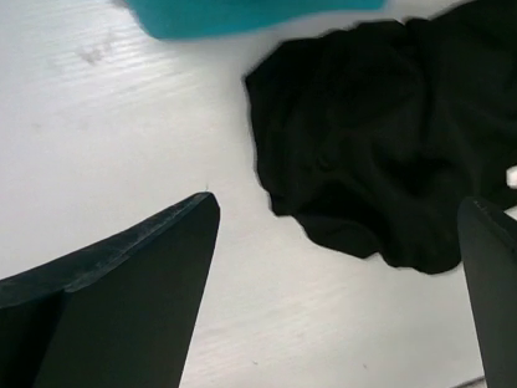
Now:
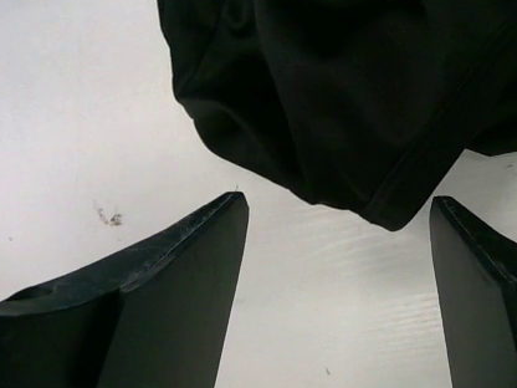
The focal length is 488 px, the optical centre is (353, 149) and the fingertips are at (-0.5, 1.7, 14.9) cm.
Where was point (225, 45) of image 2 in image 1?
[317, 176]
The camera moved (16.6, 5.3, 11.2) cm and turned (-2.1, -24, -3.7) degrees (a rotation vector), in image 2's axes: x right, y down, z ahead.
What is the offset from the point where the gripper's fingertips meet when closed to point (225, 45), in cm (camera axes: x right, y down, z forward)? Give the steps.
Match in image 1: (317, 176)
Lens distortion: small
With the camera's turn undone = (317, 176) rotated by (2.1, 24, 3.7) degrees = (527, 163)
Disparity in x = 527 - 225 = 302 px
Pixels from centre = 527 - 353 = 174 px
Depth = (focal length × move right - pixels from centre × move ahead) / disparity = (488 × 16.6 - 174 × 11.2) / 302 = (8100.8 - 1948.8) / 302 = 6152 / 302 = 20.4 cm
Right of the camera = (x - centre x) × depth / focal length = (225 - 353) × 20.4 / 488 = -5.4 cm
Down from the camera = (y - centre y) × depth / focal length = (45 - 149) × 20.4 / 488 = -4.3 cm
Offset = (right, down, depth) - fingertips = (-5.4, -4.3, 20.4) - (-0.5, 1.7, 14.9) = (-4.9, -6.0, 5.5) cm
Between the fingers? no
